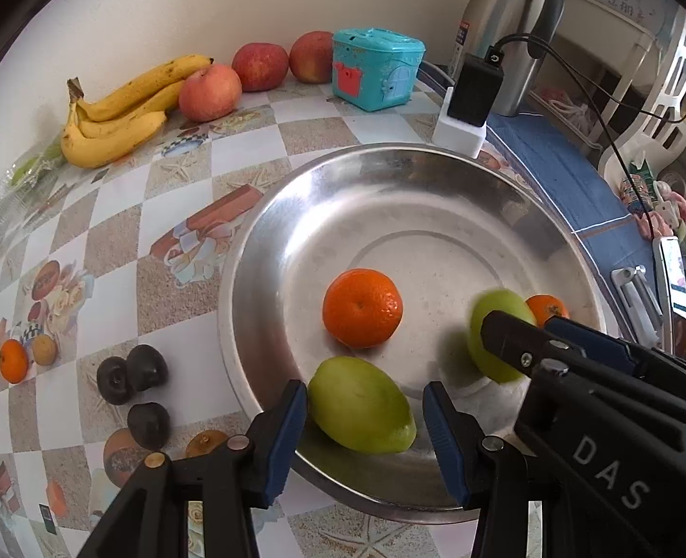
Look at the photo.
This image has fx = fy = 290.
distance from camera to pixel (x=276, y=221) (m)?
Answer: Depth: 0.169 meters.
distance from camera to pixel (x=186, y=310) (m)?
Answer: Depth: 0.163 meters.
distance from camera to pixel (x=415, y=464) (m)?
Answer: Depth: 0.121 meters.
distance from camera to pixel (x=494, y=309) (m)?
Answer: Depth: 0.130 meters.
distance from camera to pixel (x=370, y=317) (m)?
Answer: Depth: 0.133 meters.
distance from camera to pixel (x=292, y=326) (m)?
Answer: Depth: 0.159 meters.
